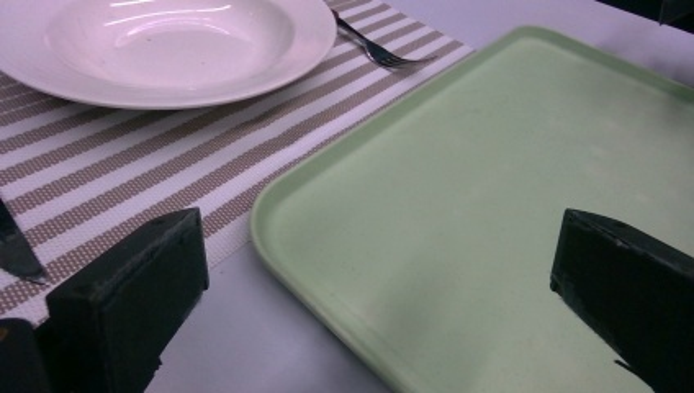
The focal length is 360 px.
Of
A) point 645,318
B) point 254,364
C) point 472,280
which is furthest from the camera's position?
point 472,280

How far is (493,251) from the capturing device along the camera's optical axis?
0.185 meters

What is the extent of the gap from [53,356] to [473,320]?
5.90 inches

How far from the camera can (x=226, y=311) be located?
14.9cm

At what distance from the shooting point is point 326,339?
147mm

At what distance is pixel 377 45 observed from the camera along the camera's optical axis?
0.312m

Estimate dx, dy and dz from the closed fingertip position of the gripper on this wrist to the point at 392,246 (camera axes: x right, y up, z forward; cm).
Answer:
(1.3, -1.8, 6.6)

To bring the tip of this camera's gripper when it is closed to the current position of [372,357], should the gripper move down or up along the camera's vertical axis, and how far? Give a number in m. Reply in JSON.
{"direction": "down", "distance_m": 0.054}

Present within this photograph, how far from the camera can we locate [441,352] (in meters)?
0.148

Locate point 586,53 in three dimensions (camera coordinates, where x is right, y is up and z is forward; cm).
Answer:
(23.9, 14.3, 35.2)

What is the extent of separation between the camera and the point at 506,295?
0.555 feet

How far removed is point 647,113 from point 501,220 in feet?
0.702

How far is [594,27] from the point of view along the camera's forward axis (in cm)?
42.1

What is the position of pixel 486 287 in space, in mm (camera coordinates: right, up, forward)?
(67, -44, 171)

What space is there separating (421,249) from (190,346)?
0.367 ft

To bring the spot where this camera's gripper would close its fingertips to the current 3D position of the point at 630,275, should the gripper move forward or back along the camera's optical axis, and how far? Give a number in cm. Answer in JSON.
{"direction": "back", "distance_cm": 4.5}

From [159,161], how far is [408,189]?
0.140 metres

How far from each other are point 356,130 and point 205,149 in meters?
0.089

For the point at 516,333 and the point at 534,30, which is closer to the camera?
the point at 516,333

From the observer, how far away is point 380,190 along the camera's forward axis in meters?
0.202

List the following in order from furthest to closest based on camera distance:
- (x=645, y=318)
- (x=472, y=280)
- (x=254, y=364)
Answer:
(x=472, y=280) → (x=254, y=364) → (x=645, y=318)

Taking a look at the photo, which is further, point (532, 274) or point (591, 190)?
point (591, 190)

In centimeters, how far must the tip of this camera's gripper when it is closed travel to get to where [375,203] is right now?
8.2

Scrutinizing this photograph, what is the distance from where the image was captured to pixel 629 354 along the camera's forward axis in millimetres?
70

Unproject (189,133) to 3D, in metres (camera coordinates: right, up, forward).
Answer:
(-0.095, 0.038, 0.213)

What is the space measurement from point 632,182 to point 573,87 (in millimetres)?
115

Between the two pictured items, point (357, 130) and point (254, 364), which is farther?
point (357, 130)
